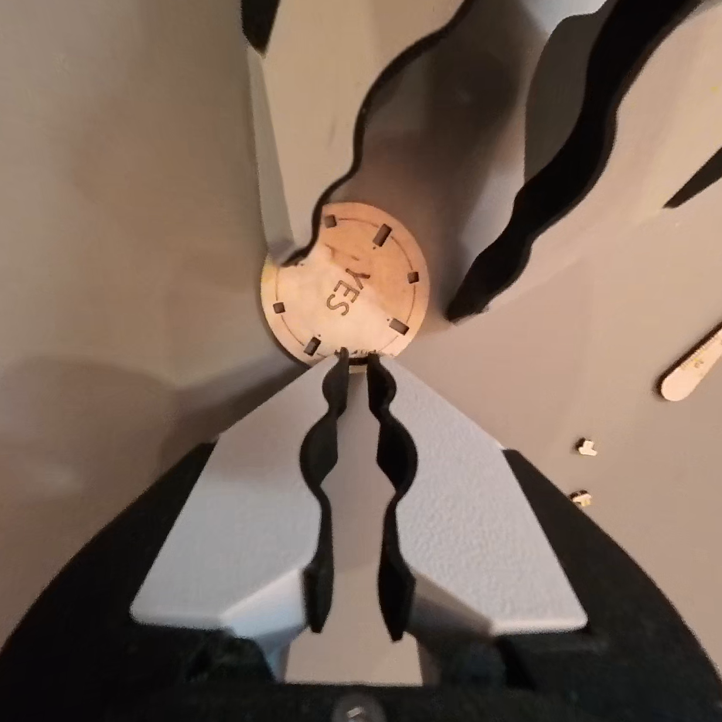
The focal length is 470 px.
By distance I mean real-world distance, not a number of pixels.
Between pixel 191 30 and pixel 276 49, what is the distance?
0.229ft

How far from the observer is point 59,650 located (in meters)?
0.057

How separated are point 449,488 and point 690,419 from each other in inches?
5.57

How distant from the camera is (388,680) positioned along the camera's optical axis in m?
0.202

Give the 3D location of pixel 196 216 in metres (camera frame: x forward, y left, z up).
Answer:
(0.144, 0.049, 0.042)

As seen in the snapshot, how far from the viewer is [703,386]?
0.172 metres

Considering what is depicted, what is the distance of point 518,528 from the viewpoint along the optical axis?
75 mm

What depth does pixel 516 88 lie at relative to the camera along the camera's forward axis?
14.1cm

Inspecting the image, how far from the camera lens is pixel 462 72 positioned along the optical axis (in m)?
0.139

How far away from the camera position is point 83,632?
5.9 centimetres

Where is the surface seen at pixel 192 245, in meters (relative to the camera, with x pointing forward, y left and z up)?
(0.147, 0.051, 0.034)

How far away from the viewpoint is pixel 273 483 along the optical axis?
84 mm

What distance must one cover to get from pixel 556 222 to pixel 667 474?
0.131 metres

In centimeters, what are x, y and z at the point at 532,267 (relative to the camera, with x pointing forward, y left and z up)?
(11.9, -4.3, 2.2)

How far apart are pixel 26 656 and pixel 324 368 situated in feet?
0.265

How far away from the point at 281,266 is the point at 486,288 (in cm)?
6.2

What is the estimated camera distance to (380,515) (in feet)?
0.583
